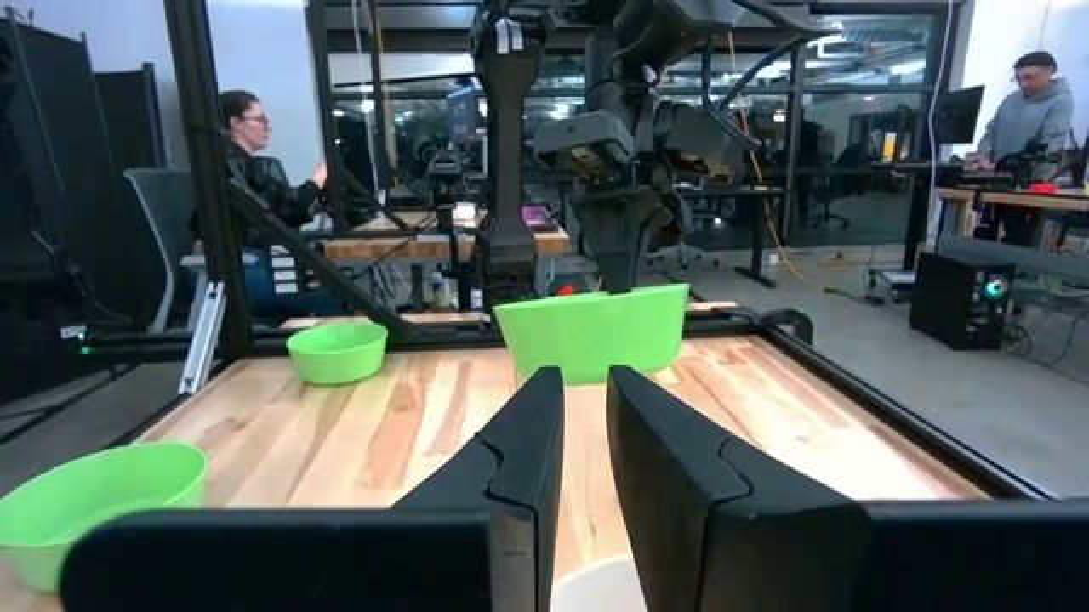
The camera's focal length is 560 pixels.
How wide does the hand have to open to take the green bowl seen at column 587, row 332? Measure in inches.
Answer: 1.9 in
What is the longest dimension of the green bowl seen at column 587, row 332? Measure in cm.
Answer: 9.5 cm
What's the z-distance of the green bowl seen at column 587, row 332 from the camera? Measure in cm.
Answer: 28.8 cm
